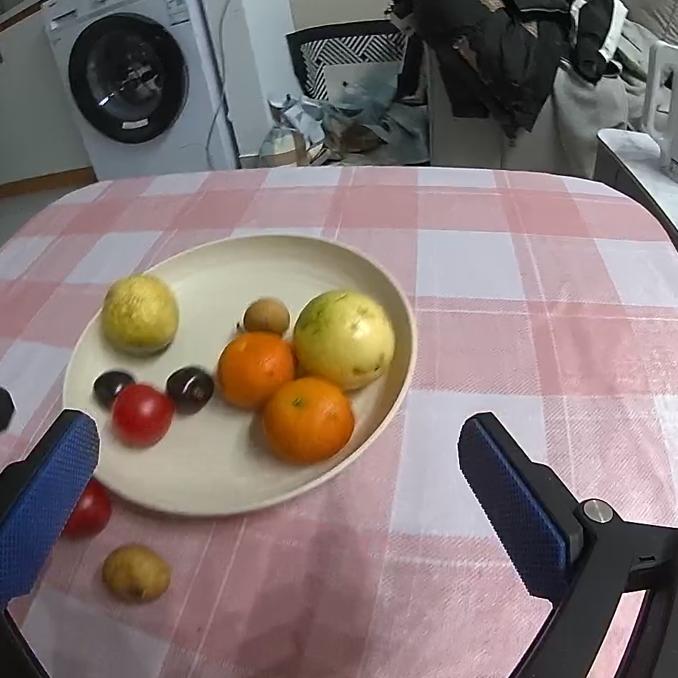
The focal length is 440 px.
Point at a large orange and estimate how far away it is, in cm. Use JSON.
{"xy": [307, 420], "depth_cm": 18.0}
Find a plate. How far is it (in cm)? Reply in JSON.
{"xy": [212, 465], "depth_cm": 20.4}
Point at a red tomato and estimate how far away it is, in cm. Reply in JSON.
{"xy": [141, 410], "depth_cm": 20.7}
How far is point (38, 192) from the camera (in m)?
2.00
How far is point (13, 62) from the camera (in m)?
1.49
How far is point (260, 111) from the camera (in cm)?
141.5
